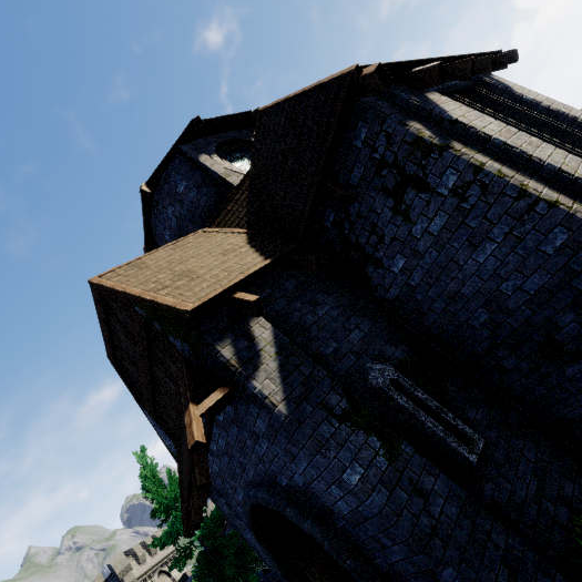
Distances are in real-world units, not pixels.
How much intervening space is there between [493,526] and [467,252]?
3.48 meters

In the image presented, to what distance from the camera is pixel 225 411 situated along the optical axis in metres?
5.97

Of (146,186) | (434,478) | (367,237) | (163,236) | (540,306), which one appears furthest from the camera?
(163,236)

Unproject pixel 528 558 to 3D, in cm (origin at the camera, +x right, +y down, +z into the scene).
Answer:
(272, 306, 419)

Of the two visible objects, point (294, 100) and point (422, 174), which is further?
point (294, 100)

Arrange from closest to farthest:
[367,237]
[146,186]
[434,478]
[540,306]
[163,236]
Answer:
[434,478] < [540,306] < [367,237] < [146,186] < [163,236]

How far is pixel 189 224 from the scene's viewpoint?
34.1ft

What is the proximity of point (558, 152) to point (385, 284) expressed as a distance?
3.13 meters

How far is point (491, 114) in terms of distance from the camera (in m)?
6.15

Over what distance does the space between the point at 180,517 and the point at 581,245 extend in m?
16.7

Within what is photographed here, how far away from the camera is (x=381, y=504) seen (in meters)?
4.20

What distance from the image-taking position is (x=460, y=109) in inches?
213

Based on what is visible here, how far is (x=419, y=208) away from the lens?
5335mm

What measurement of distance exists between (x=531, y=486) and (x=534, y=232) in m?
3.49

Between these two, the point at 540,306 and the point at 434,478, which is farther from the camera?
the point at 540,306

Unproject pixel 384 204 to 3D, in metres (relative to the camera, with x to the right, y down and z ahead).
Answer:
(1.49, -1.40, 5.67)

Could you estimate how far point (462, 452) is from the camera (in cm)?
501

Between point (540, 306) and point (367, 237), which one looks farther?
point (367, 237)

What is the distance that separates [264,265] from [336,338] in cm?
172

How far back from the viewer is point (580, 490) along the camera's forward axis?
16.9 feet

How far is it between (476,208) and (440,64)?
7.34 ft

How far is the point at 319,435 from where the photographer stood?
4.59 metres

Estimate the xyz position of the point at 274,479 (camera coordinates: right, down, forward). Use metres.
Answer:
(-0.28, 3.10, 5.95)
